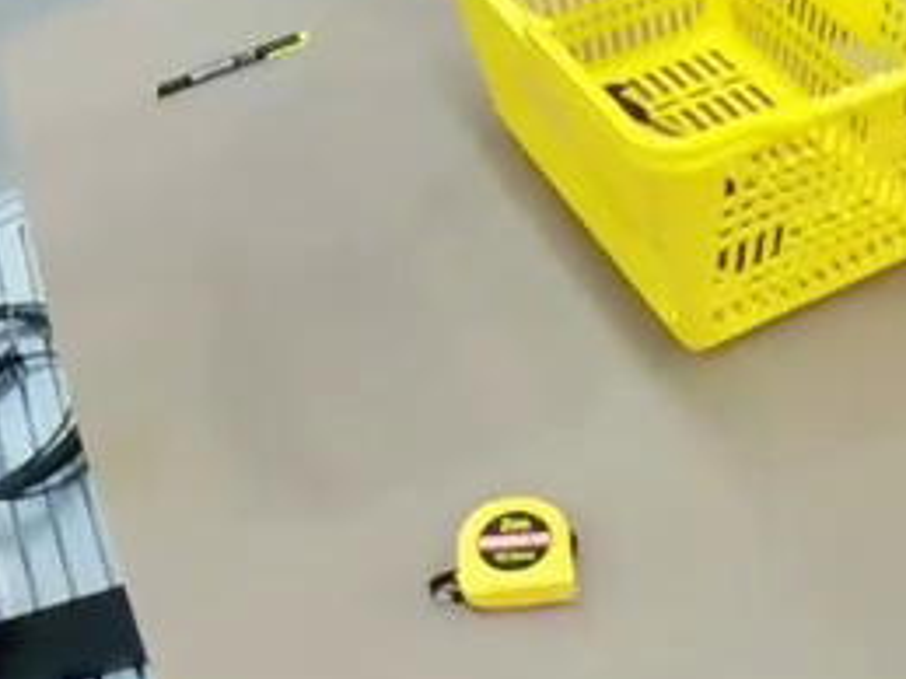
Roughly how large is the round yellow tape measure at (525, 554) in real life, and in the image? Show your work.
Actual span ≈ 6.1 cm
Edges: (456, 554), (575, 554)
Span in the image = 575 - 456 = 119 px
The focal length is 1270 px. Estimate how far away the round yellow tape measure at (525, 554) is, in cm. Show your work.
Distance = focal length · actual span / span in the image = 1270 · 6.1 / 119 = 65.1 cm
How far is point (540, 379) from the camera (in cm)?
73.9
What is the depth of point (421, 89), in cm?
92.6
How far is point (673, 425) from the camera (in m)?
0.711
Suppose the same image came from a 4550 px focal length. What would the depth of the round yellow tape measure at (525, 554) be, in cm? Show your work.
Distance = focal length · actual span / span in the image = 4550 · 6.1 / 119 = 233.2 cm
